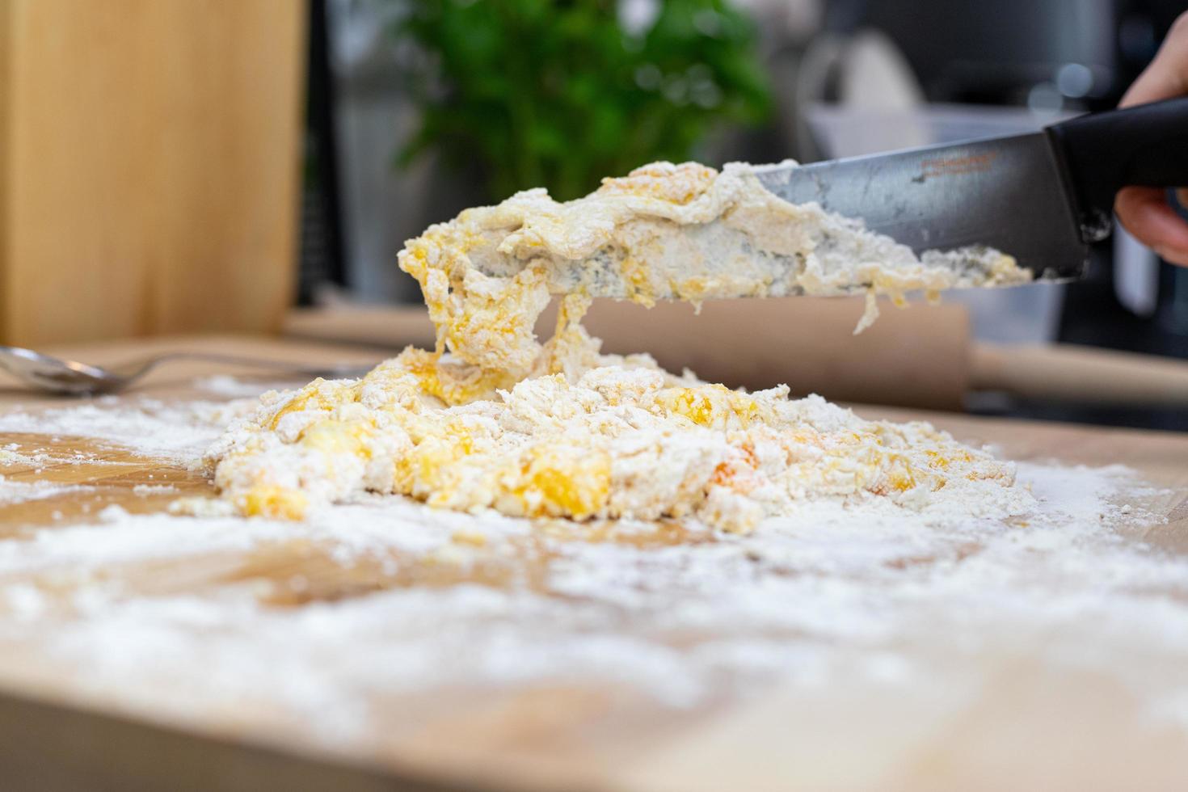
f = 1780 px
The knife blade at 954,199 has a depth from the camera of 52.6 centimeters.
